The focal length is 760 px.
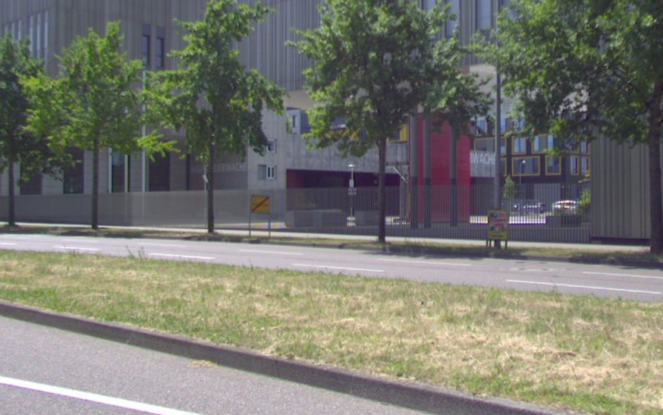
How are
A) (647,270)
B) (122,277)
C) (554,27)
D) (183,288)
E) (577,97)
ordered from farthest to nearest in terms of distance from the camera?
(577,97) > (554,27) > (647,270) > (122,277) > (183,288)

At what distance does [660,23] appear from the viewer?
1562 centimetres

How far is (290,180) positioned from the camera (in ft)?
260

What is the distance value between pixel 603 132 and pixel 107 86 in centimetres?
2544

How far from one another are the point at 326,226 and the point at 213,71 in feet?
33.1

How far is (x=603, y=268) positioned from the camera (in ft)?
57.9

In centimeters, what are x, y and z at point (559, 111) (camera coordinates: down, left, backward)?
(-260, -641, -2064)

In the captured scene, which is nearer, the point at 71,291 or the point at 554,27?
the point at 71,291

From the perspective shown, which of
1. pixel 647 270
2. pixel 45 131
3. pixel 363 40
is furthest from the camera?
pixel 45 131

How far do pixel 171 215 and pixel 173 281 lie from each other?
3655 centimetres

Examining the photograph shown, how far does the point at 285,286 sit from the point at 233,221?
3253 cm

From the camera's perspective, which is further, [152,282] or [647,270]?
[647,270]

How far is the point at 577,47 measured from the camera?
20.5m

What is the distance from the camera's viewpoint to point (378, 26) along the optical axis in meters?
23.1

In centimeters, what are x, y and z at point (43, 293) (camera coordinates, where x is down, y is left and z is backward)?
(108, 371, -1033)

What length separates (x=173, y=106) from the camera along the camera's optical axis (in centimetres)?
3329

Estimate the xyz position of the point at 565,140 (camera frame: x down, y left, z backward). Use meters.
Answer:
(-2.01, -7.30, -22.88)

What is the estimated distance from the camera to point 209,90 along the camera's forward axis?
32.5m

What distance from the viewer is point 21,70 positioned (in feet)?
149

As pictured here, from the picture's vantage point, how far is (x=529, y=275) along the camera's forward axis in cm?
1537

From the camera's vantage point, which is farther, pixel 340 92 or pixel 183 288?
pixel 340 92

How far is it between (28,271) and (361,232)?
22.7 m

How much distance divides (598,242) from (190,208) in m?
26.2
